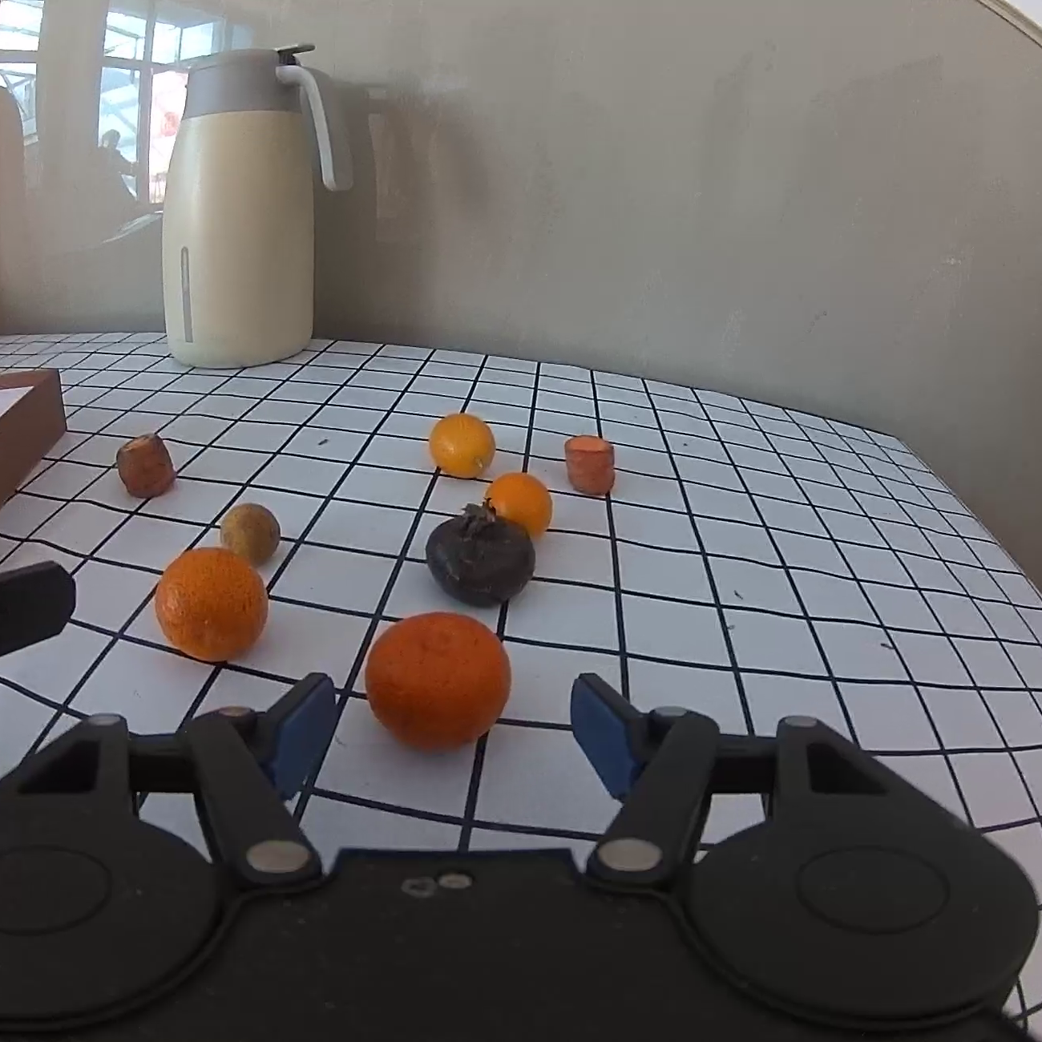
**Question:** Counting the orange fruit located at 437,674 and the small tan fruit located at 250,530, how many lie further right in the image than the small tan fruit located at 250,530: one or none?
**Answer:** One.

**Question:** With 12 o'clock as straight ahead, which is closer to the direction of the small tan fruit located at 250,530 for a viewer at the camera looking where it looks: 3 o'clock or 9 o'clock?
**Answer:** 9 o'clock.

